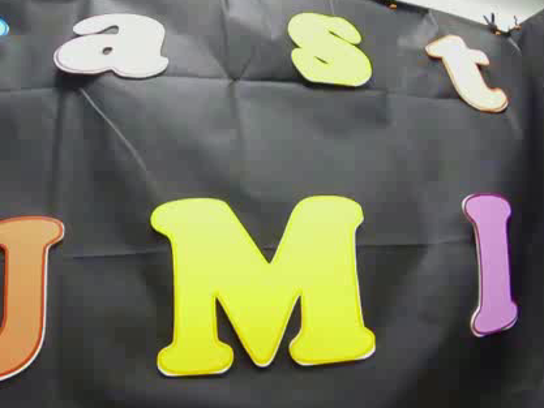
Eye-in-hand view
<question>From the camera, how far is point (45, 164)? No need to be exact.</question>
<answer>Looks like 0.57 m.</answer>
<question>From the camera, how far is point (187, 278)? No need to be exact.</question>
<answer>Looks like 0.55 m.</answer>
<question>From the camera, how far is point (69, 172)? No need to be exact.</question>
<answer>Looks like 0.57 m.</answer>
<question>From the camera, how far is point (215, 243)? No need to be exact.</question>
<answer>Looks like 0.58 m.</answer>
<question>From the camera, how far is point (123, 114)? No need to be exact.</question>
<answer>Looks like 0.61 m.</answer>
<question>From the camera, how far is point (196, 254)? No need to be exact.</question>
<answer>Looks like 0.56 m.</answer>
